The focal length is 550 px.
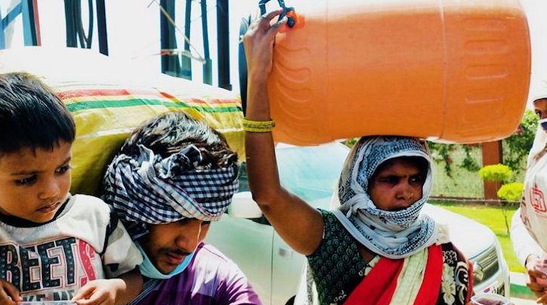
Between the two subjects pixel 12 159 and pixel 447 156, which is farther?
pixel 447 156

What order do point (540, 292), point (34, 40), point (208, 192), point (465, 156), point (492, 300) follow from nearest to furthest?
point (208, 192) < point (492, 300) < point (540, 292) < point (34, 40) < point (465, 156)

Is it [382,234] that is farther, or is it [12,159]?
[382,234]

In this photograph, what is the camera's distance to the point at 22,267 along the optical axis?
1.22 meters

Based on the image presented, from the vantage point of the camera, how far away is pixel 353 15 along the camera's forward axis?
1.54m

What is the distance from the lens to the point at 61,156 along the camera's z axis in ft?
4.06

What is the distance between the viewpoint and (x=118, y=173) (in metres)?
1.43

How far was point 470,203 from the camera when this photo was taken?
14525 mm

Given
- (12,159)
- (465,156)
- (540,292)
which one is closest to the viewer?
(12,159)

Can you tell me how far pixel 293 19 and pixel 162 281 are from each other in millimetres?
844

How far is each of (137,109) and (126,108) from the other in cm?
4

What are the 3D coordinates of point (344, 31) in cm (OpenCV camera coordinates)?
(20, -34, 154)

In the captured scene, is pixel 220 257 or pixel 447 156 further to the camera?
pixel 447 156

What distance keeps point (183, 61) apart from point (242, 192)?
198 centimetres

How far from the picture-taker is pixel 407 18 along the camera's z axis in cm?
151

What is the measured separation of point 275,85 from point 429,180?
68 centimetres

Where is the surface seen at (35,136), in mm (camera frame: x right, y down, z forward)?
(-514, -34, 1183)

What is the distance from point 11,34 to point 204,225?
283cm

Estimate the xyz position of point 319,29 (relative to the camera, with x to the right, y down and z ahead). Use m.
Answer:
(0.13, -0.35, 1.56)

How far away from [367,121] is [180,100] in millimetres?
568

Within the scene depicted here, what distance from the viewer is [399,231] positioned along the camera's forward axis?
75.7 inches

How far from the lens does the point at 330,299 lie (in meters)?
1.85

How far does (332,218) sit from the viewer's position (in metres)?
1.91
